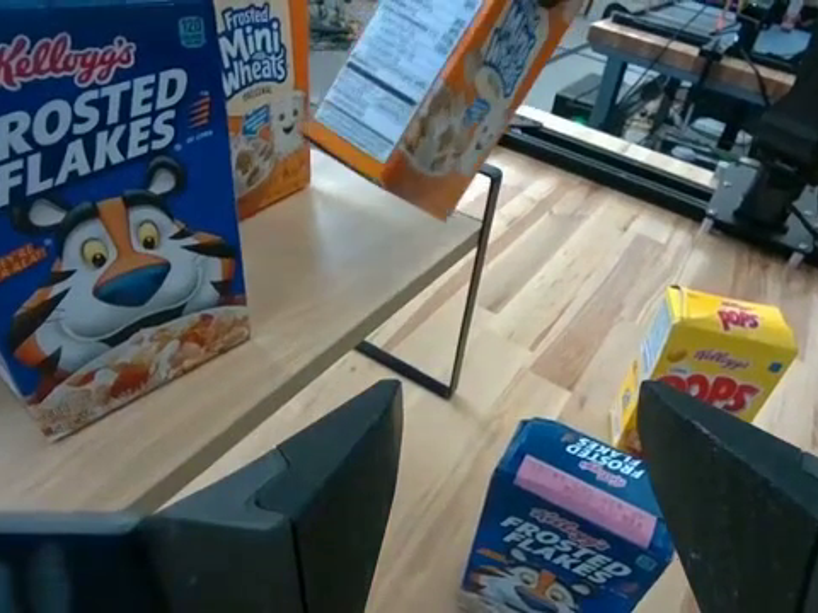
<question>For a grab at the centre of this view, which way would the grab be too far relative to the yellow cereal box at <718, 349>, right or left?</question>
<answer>left</answer>
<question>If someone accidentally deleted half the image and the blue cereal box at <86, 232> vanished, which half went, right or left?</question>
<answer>left</answer>
